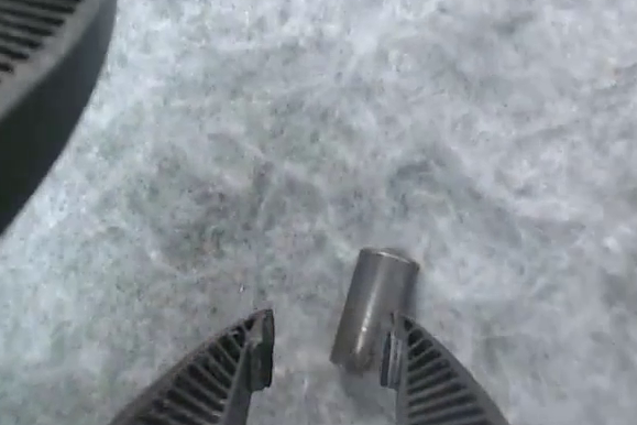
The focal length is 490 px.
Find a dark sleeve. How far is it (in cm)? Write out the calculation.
Location: (376, 303)
Edges: (361, 373), (395, 252)
Size in the image = sqrt((395 - 361)^2 + (373 - 252)^2) = 126 px
Actual size ≈ 3.9 cm
Distance = focal length * actual size / size in the image = 490 * 3.9 / 126 = 15.2 cm
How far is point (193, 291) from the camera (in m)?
0.161
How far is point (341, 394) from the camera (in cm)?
15.5
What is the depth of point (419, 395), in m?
0.097
